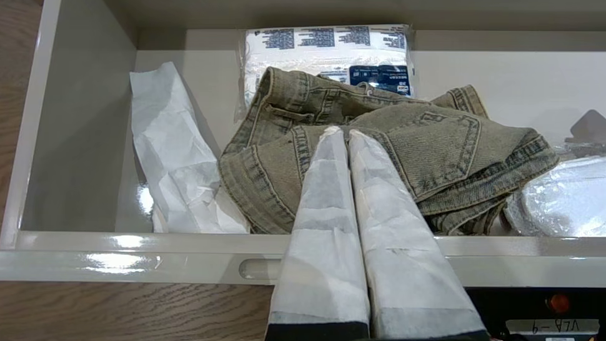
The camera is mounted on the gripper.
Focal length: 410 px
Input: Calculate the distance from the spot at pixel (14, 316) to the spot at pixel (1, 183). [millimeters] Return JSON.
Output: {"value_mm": 280}
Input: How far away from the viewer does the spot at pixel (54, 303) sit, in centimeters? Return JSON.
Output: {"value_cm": 82.8}
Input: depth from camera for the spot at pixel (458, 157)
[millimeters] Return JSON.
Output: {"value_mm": 306}
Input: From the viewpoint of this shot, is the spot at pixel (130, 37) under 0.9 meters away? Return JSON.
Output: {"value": true}
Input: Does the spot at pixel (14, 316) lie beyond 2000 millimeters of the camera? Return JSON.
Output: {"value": false}
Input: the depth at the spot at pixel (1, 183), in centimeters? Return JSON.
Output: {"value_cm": 88.4}
